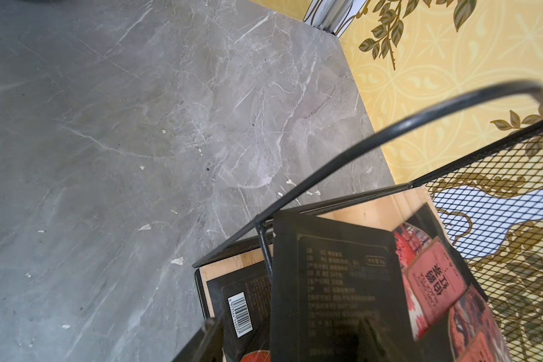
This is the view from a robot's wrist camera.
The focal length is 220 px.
Question: In the gripper frame, how far must I translate up or down so I'm aligned with the black-backed tea bag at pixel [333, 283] in inches?
Answer: up 0.5 in

Question: What's the lateral misalignment of the black-backed tea bag relative to the jaws?
a: left 0.8 in b: right 0.8 in
Answer: b

Question: Need the left-right offset of the barcode wrt the fingertips.
a: left 1.9 in b: right 1.9 in
Answer: a

Question: what's the forward distance to the barcode from the fingertips along the gripper's axis
a: 5.4 in b: 3.6 in c: 2.5 in
Answer: b

